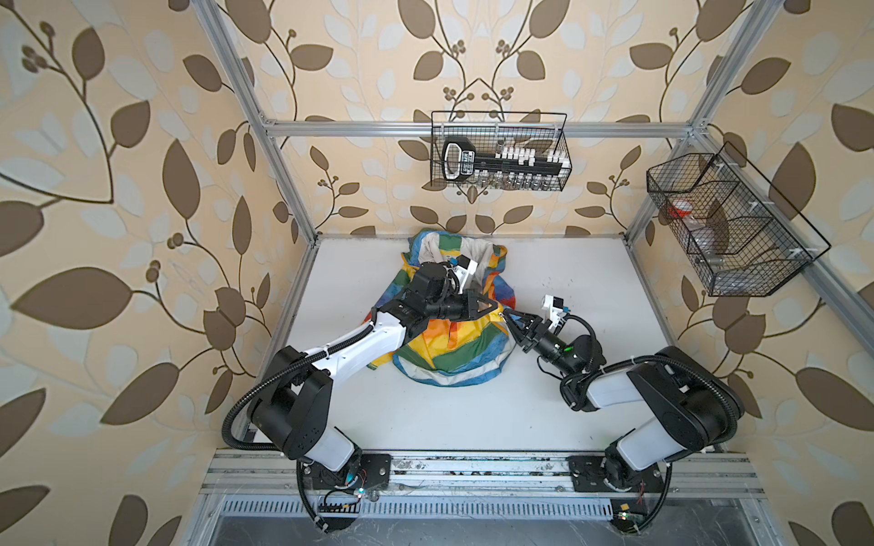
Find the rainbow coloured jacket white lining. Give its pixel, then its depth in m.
(476, 351), 0.918 m
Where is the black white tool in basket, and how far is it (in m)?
(460, 159), 0.844 m
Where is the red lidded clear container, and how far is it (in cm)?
(682, 208), 81.7 cm
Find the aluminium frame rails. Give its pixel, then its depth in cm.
(710, 497), 76.1 cm
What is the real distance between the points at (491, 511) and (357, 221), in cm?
95.1
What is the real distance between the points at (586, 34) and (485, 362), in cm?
82.9
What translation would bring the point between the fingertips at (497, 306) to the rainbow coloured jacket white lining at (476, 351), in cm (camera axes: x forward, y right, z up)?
13.6, -3.9, -13.8
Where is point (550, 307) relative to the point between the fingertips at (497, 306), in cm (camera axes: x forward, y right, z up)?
0.8, 12.4, -0.4
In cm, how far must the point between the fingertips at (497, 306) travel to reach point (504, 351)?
17.8
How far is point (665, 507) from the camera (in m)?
0.70
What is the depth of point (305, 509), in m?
0.71
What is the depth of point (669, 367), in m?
0.53
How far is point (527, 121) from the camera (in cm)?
92.7
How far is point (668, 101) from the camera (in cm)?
88.3
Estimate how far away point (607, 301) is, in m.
1.05
